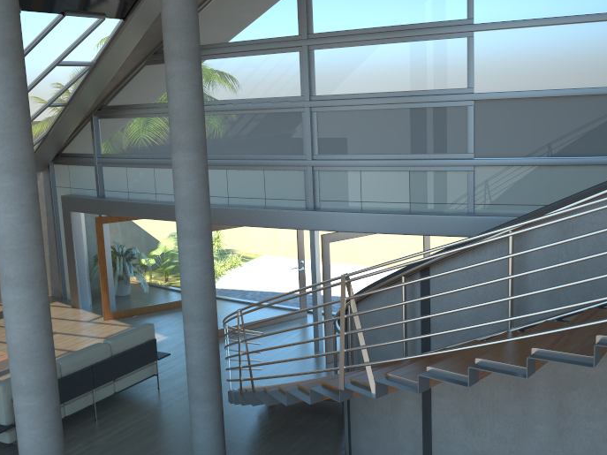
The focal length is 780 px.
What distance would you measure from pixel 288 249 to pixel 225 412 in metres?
4.47

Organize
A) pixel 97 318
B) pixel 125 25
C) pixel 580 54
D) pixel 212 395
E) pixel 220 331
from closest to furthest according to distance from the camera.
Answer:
pixel 212 395, pixel 580 54, pixel 125 25, pixel 220 331, pixel 97 318

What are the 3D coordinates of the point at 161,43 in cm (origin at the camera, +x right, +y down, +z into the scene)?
(-239, -309, 1315)

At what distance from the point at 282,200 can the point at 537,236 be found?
710 centimetres

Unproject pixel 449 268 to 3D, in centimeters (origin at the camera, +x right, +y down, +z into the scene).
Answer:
(114, 32, 618)

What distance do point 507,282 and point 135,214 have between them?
30.5 ft

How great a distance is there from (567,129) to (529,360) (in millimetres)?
6629

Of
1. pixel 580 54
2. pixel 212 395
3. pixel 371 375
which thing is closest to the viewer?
pixel 371 375

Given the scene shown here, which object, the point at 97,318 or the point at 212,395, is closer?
the point at 212,395

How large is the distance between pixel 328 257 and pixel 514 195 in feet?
9.09

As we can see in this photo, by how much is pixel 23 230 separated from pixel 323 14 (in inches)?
260

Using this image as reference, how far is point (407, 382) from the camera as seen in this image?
5.03 m

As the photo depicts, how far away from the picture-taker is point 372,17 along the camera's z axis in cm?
1112

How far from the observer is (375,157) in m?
11.4

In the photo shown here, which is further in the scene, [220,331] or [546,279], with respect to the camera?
[220,331]

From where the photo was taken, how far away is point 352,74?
1140 centimetres

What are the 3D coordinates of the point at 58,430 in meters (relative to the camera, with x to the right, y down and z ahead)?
(-2.10, 1.74, 6.62)

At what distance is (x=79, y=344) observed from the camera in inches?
520

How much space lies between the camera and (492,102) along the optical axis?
1059 cm

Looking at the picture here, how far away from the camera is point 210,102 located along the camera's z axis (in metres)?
12.8

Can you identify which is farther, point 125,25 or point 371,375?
point 125,25

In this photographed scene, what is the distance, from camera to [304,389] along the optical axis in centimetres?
597

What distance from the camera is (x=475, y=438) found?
20.3 ft
